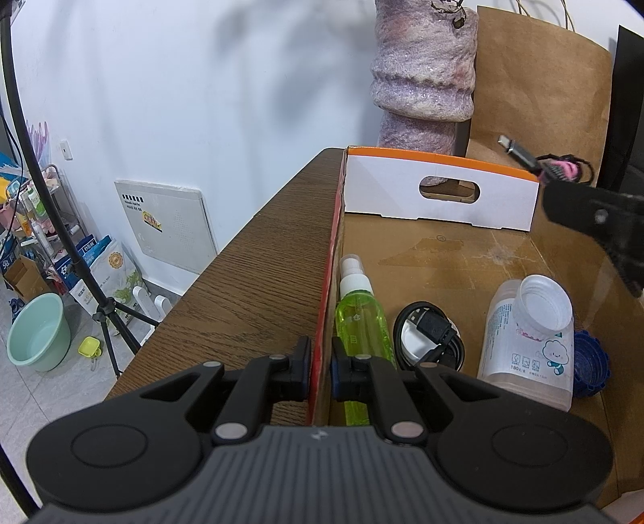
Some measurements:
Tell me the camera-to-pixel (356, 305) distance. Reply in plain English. Estimated at 19.3 cm.
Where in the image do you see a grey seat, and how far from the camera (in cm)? This photo doesn't show any grey seat.
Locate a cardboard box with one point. (442, 257)
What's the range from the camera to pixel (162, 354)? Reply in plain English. Close to 19.5 cm.
